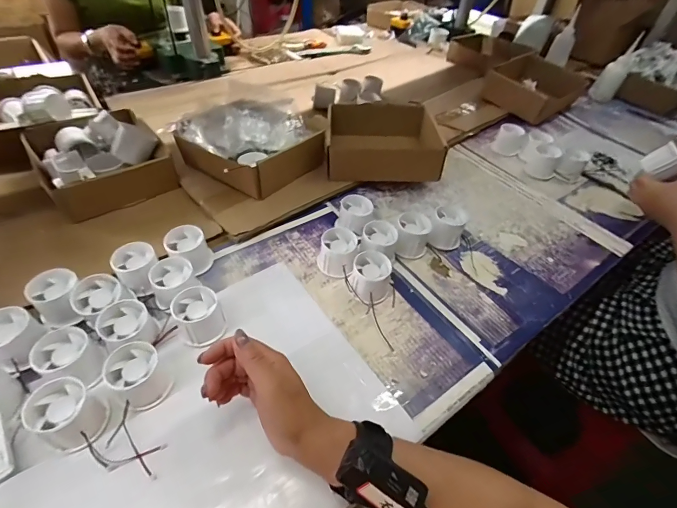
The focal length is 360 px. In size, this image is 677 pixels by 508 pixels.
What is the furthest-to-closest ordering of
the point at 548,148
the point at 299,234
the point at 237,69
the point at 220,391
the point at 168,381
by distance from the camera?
the point at 237,69
the point at 548,148
the point at 299,234
the point at 168,381
the point at 220,391

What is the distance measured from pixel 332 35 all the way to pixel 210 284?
118.8 centimetres

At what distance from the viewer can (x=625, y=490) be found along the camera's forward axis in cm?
139.0

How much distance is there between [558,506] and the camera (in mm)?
306

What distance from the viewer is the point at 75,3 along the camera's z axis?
105.6cm

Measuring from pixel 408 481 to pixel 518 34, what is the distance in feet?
4.805

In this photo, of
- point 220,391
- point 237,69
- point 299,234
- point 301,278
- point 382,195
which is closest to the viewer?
point 220,391

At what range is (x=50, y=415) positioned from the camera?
0.337 meters

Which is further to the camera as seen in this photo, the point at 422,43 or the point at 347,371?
the point at 422,43

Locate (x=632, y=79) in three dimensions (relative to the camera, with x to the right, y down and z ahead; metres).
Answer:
(0.843, -0.501, 1.026)

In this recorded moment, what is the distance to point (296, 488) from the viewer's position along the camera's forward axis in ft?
1.116

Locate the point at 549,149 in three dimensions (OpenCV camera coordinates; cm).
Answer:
(43.2, -21.4, 73.6)

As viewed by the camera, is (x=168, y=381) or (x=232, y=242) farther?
(x=232, y=242)

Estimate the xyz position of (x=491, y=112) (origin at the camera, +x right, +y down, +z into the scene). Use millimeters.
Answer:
(394, -363, 920)

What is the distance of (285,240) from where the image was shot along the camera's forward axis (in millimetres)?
561

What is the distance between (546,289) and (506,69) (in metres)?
0.749

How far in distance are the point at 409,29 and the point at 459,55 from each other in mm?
344

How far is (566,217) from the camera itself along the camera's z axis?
25.99 inches

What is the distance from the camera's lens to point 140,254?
1.561ft

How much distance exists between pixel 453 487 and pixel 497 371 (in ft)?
0.560

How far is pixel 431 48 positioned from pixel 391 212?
92.5cm

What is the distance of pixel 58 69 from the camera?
114.2 centimetres

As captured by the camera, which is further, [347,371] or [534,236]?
[534,236]
